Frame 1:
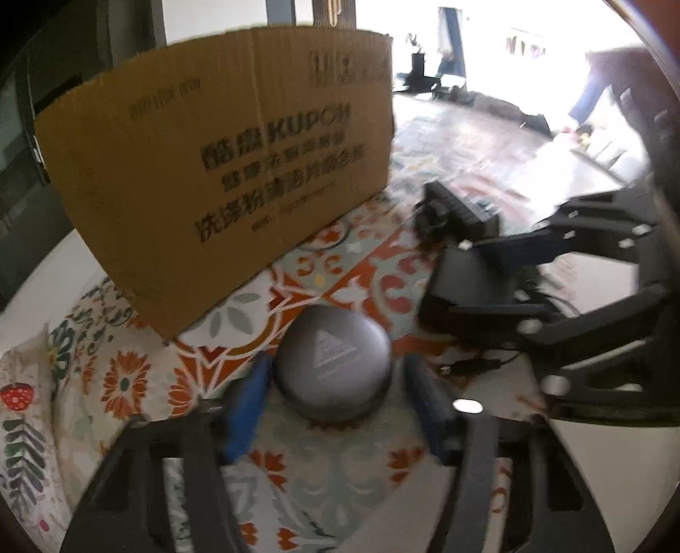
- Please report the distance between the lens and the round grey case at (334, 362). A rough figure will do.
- 10 centimetres
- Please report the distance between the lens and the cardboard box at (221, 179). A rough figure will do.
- 11 centimetres
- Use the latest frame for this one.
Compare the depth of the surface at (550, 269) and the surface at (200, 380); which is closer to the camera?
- The surface at (200, 380)
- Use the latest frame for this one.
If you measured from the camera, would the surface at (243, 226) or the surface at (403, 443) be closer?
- The surface at (403, 443)
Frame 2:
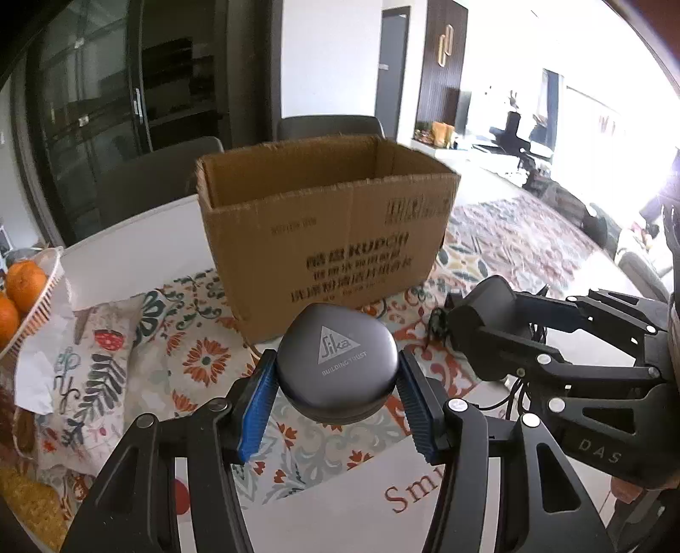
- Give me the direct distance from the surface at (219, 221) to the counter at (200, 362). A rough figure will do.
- 16 centimetres
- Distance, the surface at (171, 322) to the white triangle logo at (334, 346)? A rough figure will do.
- 25 centimetres
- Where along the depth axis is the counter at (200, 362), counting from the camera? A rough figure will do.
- 23 centimetres
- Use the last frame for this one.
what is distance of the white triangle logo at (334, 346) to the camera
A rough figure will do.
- 10 centimetres
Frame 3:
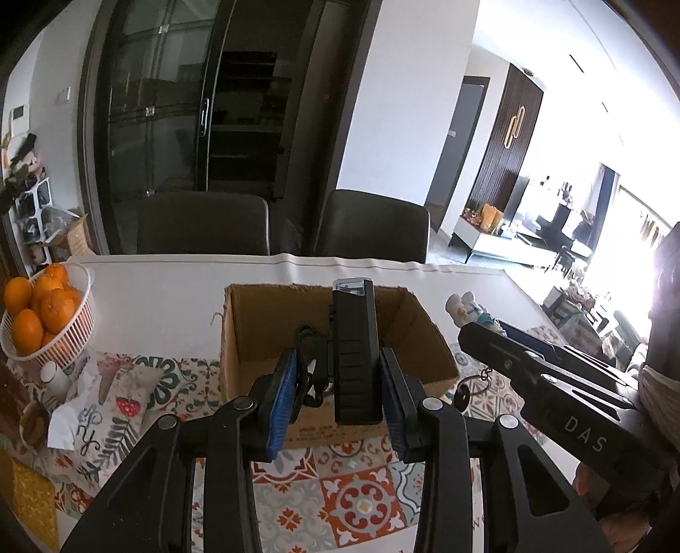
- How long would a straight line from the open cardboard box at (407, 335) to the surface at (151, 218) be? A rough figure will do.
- 66 centimetres
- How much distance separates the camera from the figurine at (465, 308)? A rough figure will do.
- 15 centimetres
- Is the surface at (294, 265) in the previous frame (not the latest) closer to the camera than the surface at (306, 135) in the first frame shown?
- Nope
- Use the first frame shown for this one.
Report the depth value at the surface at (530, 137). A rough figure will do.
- 47 centimetres
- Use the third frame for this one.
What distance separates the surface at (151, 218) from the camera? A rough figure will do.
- 53 centimetres
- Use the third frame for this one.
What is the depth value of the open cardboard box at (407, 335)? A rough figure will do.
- 35 centimetres
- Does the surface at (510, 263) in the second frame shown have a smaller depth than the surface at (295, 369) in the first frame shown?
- Nope
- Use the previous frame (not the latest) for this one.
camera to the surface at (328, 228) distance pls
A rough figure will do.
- 19 centimetres
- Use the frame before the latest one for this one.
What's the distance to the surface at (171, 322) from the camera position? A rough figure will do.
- 26 centimetres
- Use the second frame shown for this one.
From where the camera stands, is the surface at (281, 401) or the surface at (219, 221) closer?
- The surface at (219, 221)
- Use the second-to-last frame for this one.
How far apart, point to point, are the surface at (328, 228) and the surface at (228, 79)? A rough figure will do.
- 153 centimetres
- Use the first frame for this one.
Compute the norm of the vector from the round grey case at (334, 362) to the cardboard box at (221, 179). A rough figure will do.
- 10 centimetres
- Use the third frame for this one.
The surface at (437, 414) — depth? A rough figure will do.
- 7 centimetres
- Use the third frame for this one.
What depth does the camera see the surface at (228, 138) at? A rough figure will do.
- 254 centimetres
